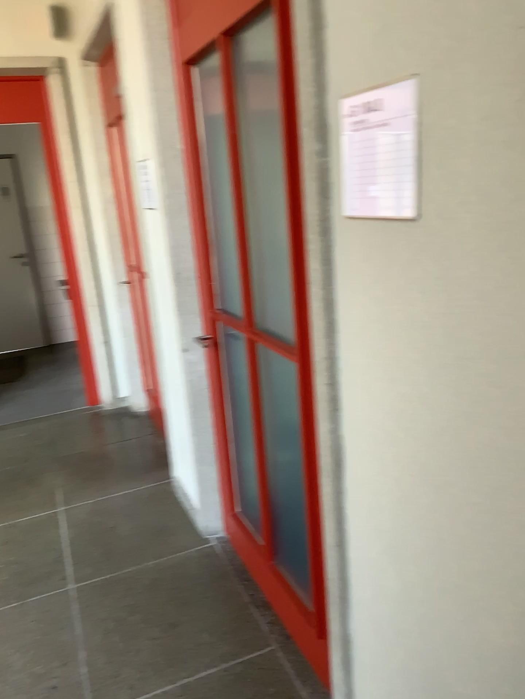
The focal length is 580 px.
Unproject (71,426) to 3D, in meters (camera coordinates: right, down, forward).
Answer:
(-1.35, 0.60, 4.12)

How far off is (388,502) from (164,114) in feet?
6.14

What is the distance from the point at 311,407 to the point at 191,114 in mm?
1201

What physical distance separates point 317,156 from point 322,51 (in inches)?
7.2

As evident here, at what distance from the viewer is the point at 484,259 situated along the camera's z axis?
81 centimetres

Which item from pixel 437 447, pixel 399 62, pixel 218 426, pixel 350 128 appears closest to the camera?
pixel 399 62

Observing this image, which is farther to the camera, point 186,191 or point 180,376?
point 180,376

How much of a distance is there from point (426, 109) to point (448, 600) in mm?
830

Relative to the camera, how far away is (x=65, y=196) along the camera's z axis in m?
4.12

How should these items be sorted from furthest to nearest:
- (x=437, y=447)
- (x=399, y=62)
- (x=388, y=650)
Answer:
(x=388, y=650) > (x=437, y=447) > (x=399, y=62)

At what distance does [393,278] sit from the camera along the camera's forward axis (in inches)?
40.1

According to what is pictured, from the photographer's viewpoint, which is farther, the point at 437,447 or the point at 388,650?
the point at 388,650

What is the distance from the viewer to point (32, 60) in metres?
3.75

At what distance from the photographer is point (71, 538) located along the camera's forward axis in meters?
2.76

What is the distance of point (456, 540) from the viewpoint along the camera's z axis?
3.22 feet

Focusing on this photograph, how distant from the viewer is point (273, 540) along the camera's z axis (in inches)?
84.7

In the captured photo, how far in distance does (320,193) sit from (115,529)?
7.20 feet

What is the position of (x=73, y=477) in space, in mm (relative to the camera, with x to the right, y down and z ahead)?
(-1085, 788, 3354)

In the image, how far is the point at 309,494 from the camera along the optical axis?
171cm

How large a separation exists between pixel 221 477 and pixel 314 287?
4.69 ft

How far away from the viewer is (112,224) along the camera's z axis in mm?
4062

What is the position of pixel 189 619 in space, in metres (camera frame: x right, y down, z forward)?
(-0.27, 1.05, 2.18)
